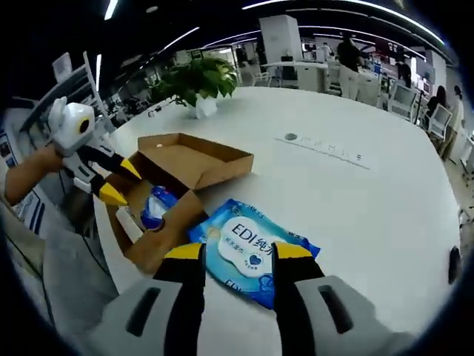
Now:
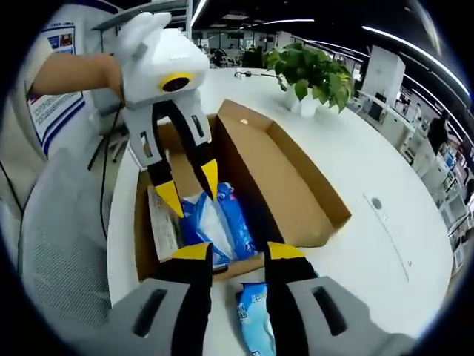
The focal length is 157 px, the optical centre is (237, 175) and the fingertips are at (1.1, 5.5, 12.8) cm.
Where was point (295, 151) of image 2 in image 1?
[199, 143]
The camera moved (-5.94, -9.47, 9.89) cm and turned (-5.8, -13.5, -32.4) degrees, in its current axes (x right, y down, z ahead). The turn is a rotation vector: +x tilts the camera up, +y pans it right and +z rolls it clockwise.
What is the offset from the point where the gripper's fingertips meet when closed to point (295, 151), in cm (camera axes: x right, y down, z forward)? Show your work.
In image 1: (199, 143)
Lens distortion: too large to triangulate
Depth ~ 32.1 cm
Right of the camera ~ 12.5 cm
Down from the camera ~ -5.2 cm
From the fingertips = (right, down, depth) - fingertips = (12.5, -5.2, 32.1) - (1.1, 5.5, 12.8) = (11.4, -10.7, 19.3) cm
Would closing now pinch that exact spot? no
